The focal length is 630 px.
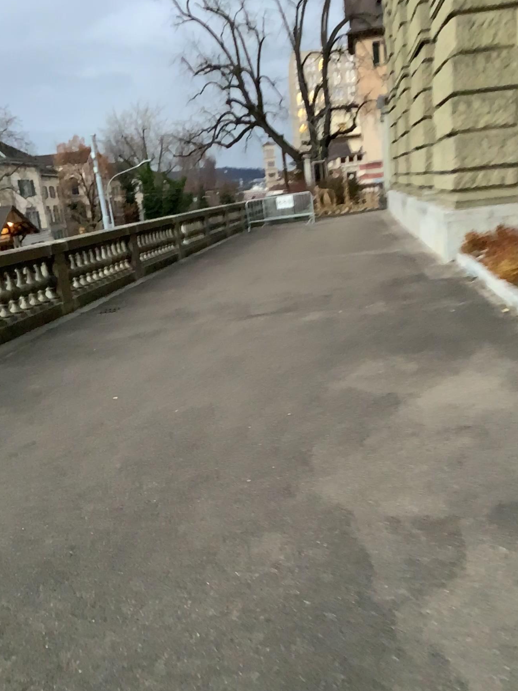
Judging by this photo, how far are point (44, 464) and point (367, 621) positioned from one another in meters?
2.31

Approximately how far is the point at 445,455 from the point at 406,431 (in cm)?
36

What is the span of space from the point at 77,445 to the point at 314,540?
191cm

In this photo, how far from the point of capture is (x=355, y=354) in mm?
4877

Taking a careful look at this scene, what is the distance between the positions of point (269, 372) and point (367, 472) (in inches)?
72.5

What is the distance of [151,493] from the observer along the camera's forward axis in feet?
10.3

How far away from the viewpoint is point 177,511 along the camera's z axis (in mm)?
2927

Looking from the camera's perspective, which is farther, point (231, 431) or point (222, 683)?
point (231, 431)

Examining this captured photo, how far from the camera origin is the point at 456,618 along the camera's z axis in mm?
2031

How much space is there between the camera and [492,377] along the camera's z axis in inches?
157

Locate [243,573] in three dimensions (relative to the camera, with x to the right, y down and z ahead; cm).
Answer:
(-6, 87, 241)

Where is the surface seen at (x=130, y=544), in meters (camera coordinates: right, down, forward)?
(-0.55, 0.85, 2.71)

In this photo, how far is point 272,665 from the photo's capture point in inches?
77.1

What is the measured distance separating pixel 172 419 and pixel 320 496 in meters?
1.50

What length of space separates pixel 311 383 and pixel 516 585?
7.81ft

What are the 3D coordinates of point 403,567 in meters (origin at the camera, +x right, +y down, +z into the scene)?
(0.53, 0.81, 2.31)

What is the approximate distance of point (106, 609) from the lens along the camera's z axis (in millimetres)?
2308

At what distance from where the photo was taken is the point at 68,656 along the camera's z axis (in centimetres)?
211

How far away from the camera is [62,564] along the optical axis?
8.62 feet
